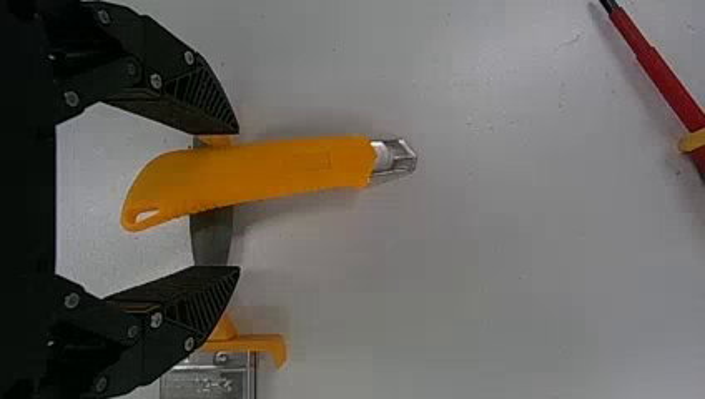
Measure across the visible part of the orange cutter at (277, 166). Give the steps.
Real size: about 14.7 cm
Endpoints: (127, 196), (404, 142)
Apparent size = sqrt((404 - 127)^2 + (196 - 142)^2) = 282 px
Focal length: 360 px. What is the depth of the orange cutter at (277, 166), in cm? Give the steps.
Depth = focal length * real size / apparent size = 360 * 14.7 / 282 = 18.8 cm
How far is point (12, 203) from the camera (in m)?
0.087
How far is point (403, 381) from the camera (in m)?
0.200
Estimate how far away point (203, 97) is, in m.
0.150
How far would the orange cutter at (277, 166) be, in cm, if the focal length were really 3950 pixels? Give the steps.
Depth = focal length * real size / apparent size = 3950 * 14.7 / 282 = 205.9 cm
